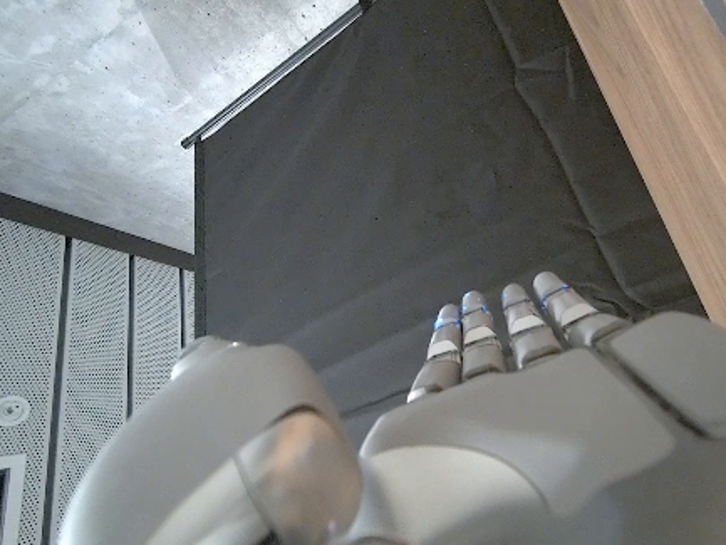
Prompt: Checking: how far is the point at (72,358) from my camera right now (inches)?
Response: 51 inches

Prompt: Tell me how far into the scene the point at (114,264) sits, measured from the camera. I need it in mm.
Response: 1515 millimeters

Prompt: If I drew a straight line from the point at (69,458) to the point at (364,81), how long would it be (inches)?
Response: 50 inches

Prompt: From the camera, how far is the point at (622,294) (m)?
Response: 0.42 meters

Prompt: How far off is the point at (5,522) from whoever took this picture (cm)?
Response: 107 centimeters

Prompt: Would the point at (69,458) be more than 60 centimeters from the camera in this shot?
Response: yes

